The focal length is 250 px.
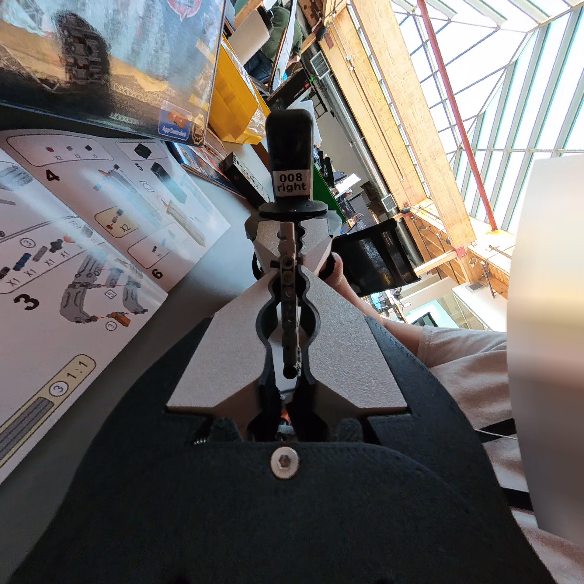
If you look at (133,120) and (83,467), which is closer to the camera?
(83,467)

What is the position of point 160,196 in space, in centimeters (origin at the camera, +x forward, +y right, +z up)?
(23.5, -12.6, 9.2)

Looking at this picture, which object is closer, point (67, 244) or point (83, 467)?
point (83, 467)

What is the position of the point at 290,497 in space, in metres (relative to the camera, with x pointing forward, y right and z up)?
(0.045, 0.000, -0.038)

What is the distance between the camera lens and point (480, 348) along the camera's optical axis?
396 mm

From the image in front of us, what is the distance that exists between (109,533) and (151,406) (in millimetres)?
26

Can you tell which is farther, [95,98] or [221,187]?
[221,187]

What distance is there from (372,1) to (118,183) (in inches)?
277.54

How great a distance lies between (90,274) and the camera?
129mm

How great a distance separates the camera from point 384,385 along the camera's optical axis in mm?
69

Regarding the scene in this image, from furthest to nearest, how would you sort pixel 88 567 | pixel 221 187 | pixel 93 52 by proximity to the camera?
1. pixel 221 187
2. pixel 93 52
3. pixel 88 567

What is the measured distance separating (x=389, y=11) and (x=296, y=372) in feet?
23.486

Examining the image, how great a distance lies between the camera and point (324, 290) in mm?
111

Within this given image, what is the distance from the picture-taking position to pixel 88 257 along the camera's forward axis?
0.133 m

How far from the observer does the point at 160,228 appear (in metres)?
0.206

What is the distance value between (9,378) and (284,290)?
0.372 ft

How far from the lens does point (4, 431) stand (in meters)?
0.088

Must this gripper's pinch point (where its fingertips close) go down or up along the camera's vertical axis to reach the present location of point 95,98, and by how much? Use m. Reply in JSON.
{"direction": "up", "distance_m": 0.110}

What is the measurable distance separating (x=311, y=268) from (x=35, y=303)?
0.463 feet

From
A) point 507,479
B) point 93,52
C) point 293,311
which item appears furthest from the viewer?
point 507,479

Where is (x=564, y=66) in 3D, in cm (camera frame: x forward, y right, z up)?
(418.2, 464.4, 385.0)

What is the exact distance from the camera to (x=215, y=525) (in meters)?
0.042

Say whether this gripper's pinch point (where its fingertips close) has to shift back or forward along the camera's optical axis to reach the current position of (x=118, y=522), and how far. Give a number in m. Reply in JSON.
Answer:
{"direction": "back", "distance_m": 0.110}

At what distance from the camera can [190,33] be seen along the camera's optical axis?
213 millimetres

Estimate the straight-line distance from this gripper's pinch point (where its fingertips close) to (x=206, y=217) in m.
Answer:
0.190

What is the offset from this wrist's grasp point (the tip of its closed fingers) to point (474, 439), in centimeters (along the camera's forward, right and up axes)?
(-9.5, 4.3, -4.9)

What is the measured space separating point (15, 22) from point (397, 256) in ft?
3.973
